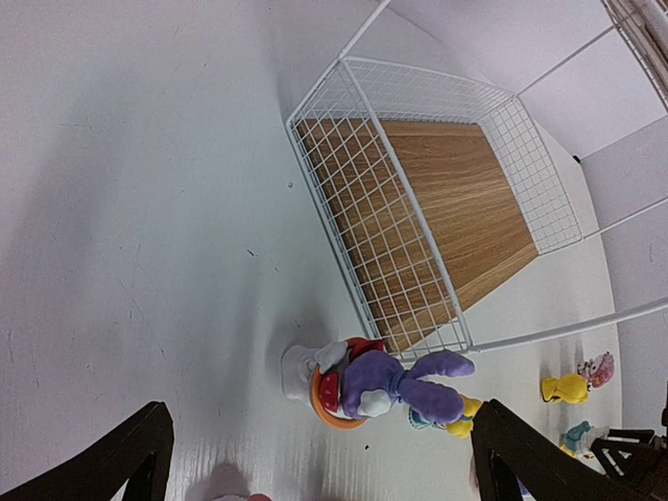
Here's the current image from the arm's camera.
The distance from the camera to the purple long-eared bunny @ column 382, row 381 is 6.1 in.
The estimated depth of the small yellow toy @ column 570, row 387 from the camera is 12.5 in.
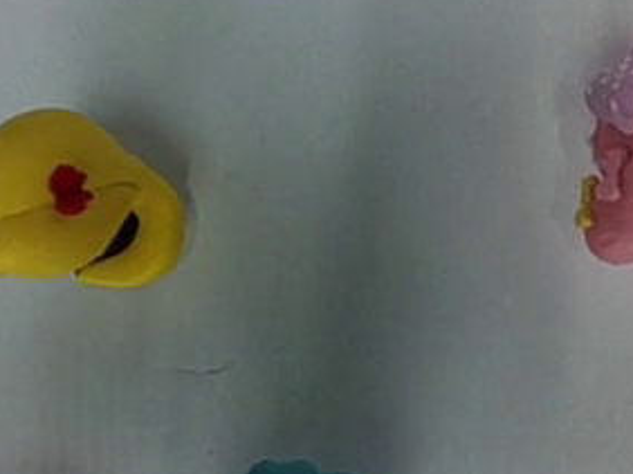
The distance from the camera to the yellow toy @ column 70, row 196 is 5.4 in.
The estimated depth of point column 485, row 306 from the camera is 6.8 in.
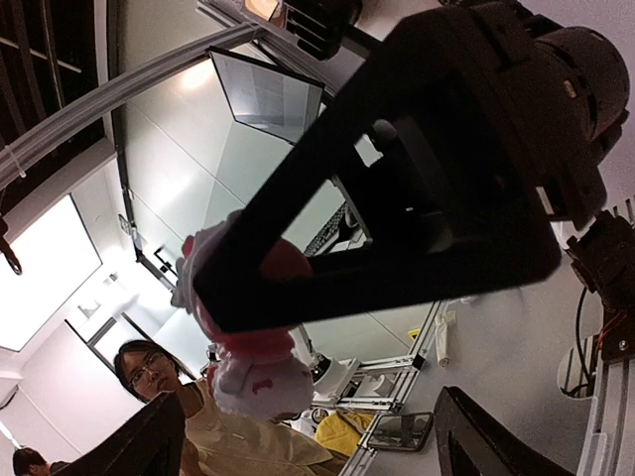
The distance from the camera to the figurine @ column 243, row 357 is 3.3 in.
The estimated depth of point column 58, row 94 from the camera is 64.3 in.
